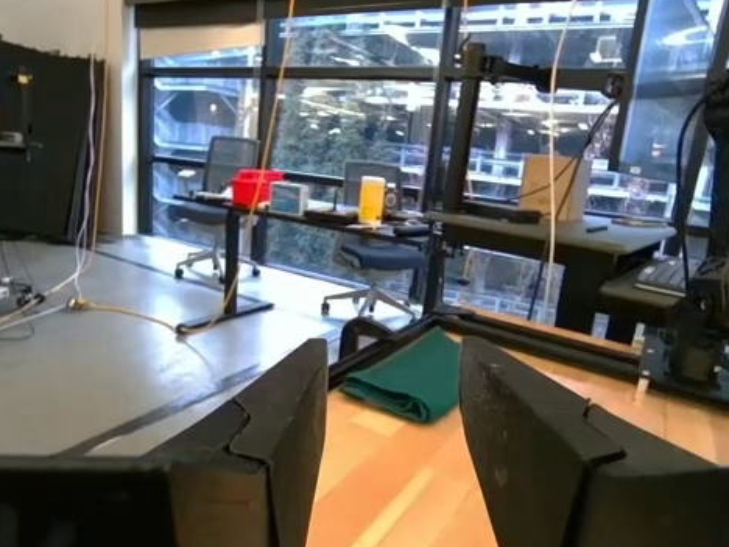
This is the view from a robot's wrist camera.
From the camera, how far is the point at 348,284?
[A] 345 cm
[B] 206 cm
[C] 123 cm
[A] 345 cm
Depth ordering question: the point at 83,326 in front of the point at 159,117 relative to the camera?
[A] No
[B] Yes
[B] Yes
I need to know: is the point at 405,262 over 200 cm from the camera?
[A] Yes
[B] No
[A] Yes
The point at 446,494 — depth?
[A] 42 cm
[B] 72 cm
[A] 42 cm
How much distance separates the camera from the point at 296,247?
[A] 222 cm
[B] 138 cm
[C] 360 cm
[C] 360 cm
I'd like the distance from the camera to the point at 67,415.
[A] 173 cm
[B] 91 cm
[A] 173 cm
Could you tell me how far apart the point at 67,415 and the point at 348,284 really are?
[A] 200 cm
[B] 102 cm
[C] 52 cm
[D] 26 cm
[A] 200 cm
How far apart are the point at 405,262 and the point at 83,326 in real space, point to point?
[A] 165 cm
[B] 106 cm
[A] 165 cm
